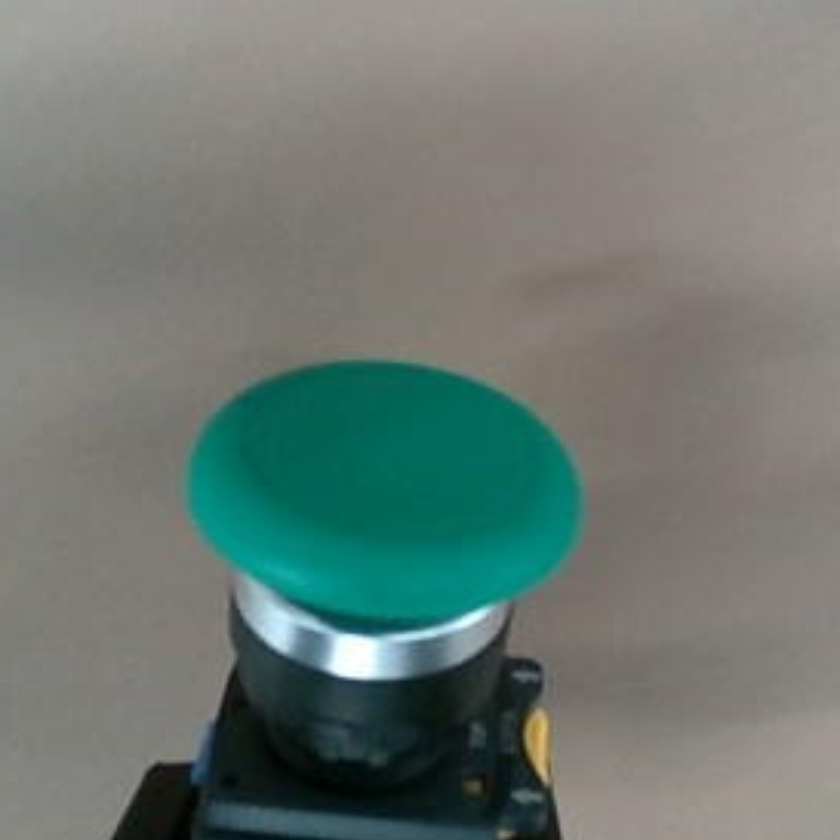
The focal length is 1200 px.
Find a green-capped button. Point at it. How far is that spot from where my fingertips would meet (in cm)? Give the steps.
Where the fingertips would meet: at (347, 827), depth ≈ 16.4 cm
Green-capped button: at (389, 493), depth ≈ 11.9 cm
Forward = object depth − fingertip depth = 11.9 − 16.4 = -4.5 cm
Right of the fingertips ≈ 0.7 cm
Down from the fingertips ≈ -5.1 cm
Distance = √(forward² + right² + down²) = √((-4.5)² + 0.7² + (-5.1)²) = 6.8 cm
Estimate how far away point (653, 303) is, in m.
0.163
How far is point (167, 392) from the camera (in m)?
0.175
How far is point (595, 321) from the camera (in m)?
0.165
